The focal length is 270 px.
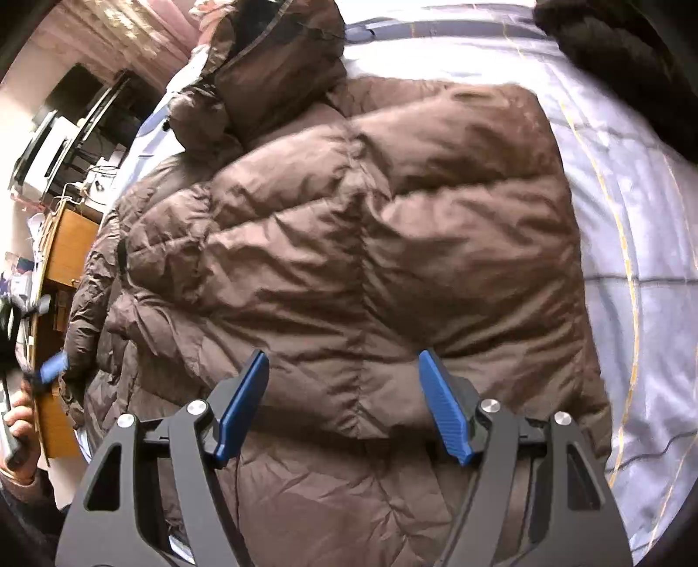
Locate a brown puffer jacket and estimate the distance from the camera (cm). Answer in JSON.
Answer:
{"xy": [371, 227], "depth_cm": 13.0}

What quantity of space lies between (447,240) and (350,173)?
6.7cm

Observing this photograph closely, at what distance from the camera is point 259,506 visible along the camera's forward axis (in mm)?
141

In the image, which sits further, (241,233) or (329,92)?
(329,92)

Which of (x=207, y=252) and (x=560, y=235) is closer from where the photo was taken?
(x=560, y=235)

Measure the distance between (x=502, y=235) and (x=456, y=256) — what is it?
2.5 cm

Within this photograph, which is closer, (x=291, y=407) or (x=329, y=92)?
(x=291, y=407)

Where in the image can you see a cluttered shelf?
(57,140)

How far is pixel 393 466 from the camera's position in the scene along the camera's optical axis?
0.424 feet

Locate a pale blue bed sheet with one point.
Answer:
(646,218)

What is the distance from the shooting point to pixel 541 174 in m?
0.102

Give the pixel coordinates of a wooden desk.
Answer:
[66,244]

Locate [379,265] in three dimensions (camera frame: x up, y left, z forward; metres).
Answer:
(0.010, -0.017, 0.129)

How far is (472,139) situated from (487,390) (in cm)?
12.4

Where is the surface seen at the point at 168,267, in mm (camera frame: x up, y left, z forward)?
(16, 145, 185)

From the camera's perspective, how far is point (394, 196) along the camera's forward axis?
13.1 cm

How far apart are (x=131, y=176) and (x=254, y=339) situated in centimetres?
54.8

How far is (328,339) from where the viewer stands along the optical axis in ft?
0.470

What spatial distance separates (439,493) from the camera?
4.39 inches

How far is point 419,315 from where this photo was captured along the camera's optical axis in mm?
123

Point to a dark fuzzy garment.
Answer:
(611, 57)

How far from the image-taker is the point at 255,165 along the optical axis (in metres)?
0.168
